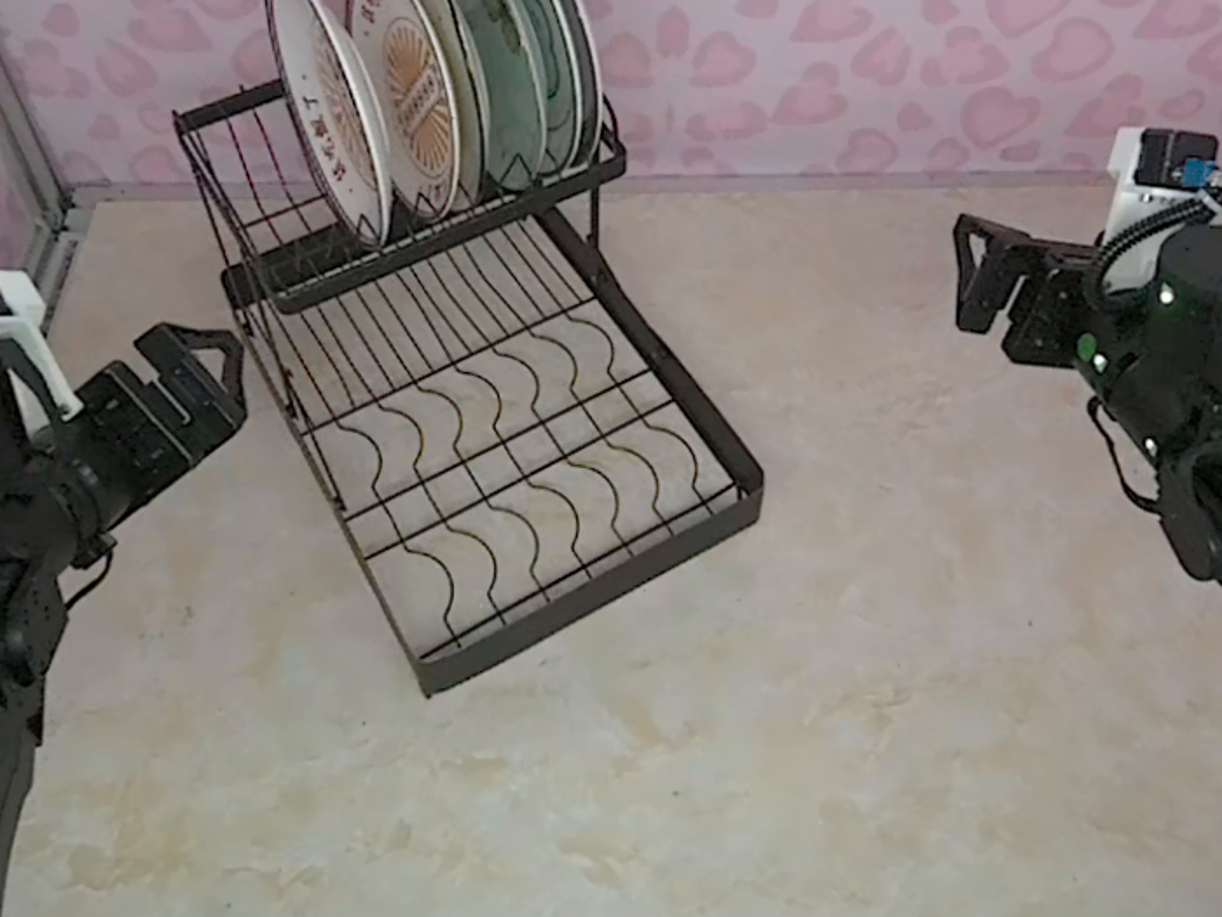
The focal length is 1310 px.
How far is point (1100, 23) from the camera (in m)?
1.140
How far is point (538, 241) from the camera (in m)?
1.160
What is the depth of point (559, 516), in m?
0.997
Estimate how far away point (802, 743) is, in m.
0.904
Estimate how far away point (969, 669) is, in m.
0.931
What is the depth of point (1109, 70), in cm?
117.1
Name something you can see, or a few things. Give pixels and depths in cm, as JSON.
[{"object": "white plate quatrefoil emblem", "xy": [562, 138], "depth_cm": 88.4}, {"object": "dark green rim plate", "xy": [590, 91], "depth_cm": 85.6}, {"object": "black wire dish rack", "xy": [540, 444], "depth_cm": 103.5}]
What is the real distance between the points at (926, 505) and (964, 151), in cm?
39.4
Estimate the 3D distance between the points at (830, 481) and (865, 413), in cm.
7.2
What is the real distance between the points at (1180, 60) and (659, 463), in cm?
60.2
